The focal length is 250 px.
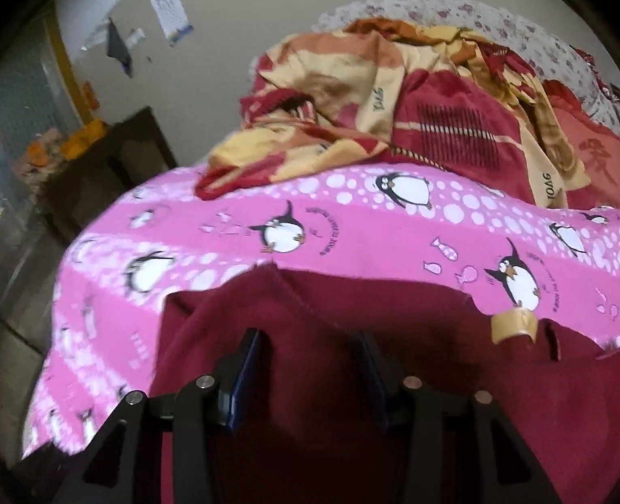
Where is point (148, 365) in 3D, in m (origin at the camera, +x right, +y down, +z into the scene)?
(-0.113, 0.077, 0.132)

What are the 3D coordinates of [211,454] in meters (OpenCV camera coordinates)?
(-0.025, 0.051, 0.044)

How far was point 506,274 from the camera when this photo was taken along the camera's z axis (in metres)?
0.137

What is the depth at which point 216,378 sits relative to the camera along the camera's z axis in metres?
0.074

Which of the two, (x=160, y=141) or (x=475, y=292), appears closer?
(x=475, y=292)

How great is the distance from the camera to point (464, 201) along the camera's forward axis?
0.187m

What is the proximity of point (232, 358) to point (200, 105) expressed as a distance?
138.2 centimetres

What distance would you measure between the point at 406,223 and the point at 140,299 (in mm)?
212

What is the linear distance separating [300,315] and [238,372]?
0.043m

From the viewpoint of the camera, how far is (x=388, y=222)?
0.181 metres

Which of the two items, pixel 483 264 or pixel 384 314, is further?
pixel 483 264

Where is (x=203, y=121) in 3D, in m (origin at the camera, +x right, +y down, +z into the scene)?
(-0.577, -0.723, 1.137)

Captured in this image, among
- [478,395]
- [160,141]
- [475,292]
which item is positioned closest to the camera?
[478,395]

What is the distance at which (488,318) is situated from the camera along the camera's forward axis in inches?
4.51

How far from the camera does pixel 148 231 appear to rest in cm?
21.6

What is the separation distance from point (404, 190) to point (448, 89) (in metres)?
0.316

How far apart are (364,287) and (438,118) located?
1.284ft

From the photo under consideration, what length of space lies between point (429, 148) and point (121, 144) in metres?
1.550

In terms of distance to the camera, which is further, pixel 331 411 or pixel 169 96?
pixel 169 96

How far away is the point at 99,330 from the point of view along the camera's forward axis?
0.164 m

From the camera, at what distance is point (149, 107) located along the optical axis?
1.098 metres

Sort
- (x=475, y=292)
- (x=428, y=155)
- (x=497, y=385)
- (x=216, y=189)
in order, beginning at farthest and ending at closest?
1. (x=428, y=155)
2. (x=216, y=189)
3. (x=475, y=292)
4. (x=497, y=385)

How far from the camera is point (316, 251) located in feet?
0.557
